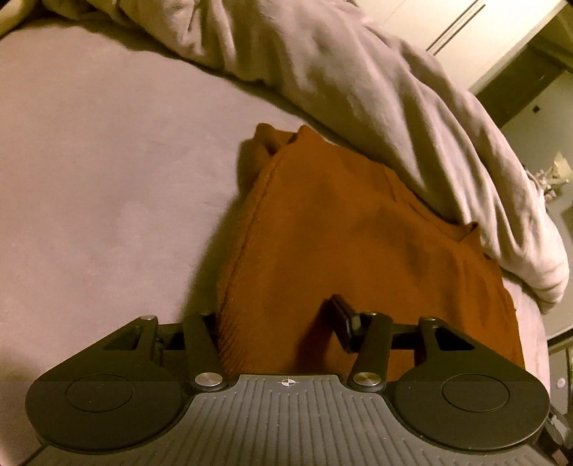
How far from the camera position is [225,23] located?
0.725 ft

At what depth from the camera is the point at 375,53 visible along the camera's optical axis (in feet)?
0.855

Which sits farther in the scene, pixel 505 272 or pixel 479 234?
pixel 505 272

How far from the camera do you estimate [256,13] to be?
0.705 feet

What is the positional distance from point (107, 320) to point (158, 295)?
3.3 cm

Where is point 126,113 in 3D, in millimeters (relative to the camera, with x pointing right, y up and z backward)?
(-132, 101, -175)

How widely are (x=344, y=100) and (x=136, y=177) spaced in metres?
0.230

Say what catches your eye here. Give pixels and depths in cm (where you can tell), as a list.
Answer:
- bunched duvet [358,82]: 25.7 cm
- rust-orange garment [340,233]

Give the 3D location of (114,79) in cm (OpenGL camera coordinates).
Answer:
(-16.5, 15.0, -18.4)

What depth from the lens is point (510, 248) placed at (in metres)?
0.370

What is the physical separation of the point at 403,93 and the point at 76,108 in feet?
1.145

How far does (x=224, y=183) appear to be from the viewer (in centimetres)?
19.2

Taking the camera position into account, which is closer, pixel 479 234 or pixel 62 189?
pixel 62 189

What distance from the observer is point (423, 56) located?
312 millimetres

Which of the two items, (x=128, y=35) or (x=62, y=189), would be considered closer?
(x=62, y=189)

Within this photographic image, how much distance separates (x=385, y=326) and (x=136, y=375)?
0.085 m

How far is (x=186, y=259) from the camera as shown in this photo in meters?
0.150

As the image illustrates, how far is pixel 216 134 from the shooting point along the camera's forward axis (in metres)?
0.212
